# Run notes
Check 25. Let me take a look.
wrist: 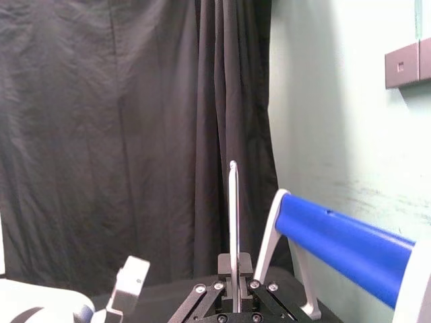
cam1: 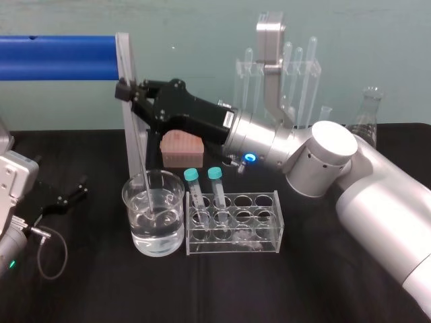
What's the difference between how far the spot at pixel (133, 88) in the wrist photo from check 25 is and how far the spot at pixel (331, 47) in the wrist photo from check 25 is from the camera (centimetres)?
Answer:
around 29.8 cm
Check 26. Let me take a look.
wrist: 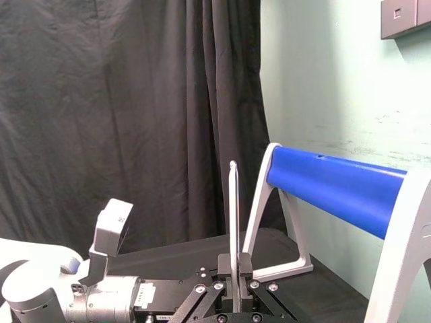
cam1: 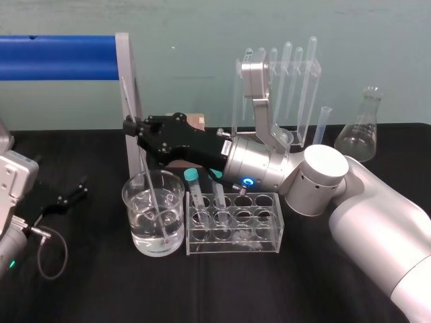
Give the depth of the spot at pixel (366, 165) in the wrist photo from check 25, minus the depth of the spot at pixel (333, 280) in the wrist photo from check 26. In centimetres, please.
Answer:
26.1 cm
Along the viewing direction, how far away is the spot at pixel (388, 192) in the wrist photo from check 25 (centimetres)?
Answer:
around 71.3 cm
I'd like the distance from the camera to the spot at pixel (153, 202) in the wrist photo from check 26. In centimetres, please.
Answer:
around 121.5 cm
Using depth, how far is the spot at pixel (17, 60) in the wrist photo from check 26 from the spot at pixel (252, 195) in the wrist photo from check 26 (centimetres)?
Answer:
around 117.8 cm
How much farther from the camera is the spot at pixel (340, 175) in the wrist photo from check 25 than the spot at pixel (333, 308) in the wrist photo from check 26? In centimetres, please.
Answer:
44.4 cm
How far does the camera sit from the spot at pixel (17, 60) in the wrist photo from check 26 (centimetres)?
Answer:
around 115.8 cm
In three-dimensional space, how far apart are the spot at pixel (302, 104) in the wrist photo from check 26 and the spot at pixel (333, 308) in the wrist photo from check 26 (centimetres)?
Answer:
around 75.8 cm
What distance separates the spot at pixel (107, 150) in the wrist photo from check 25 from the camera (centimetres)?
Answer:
around 121.8 cm
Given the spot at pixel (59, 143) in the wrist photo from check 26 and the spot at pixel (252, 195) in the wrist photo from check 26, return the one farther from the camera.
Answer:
the spot at pixel (59, 143) in the wrist photo from check 26
